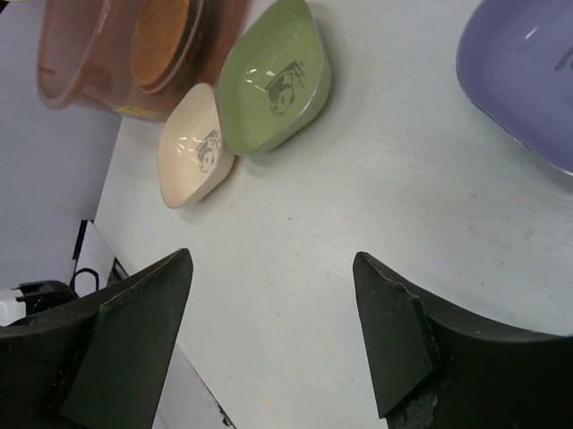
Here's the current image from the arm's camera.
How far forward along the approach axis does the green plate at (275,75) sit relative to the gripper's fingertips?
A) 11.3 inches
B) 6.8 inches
A
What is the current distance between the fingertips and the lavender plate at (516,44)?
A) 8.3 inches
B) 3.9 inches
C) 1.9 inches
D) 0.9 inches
A
